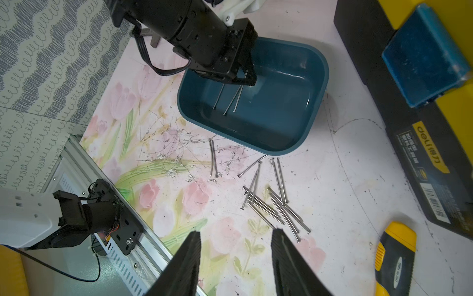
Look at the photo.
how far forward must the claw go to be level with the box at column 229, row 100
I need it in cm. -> Around 28.9 cm to go.
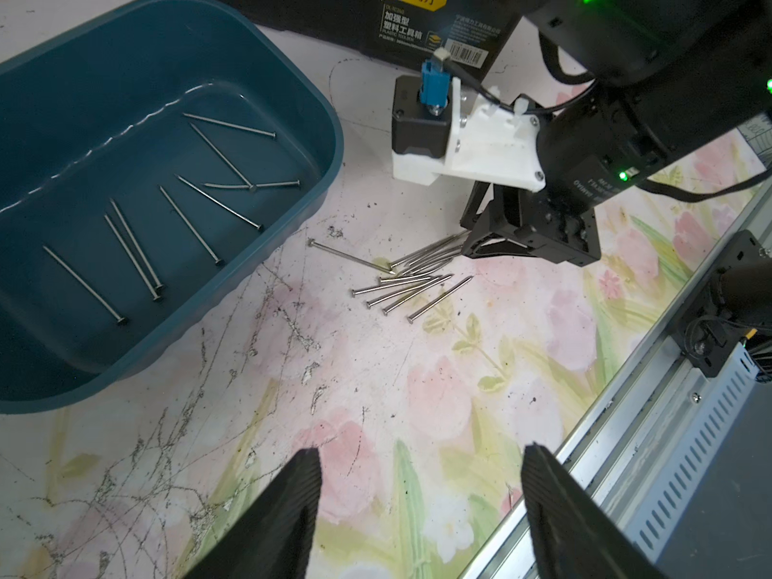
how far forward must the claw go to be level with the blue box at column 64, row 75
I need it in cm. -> Around 17.2 cm to go.
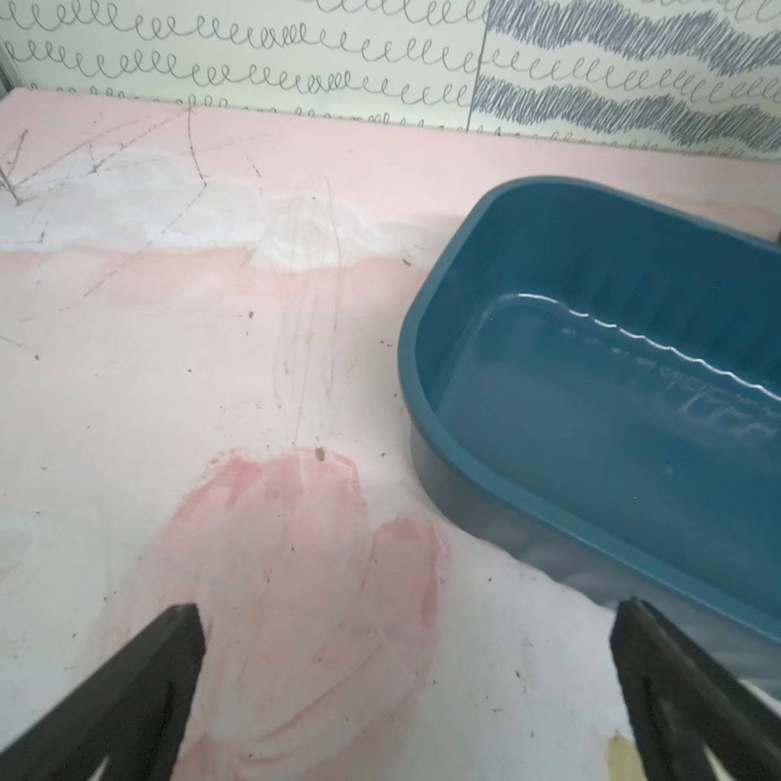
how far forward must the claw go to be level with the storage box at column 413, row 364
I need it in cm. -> Around 6.0 cm to go.
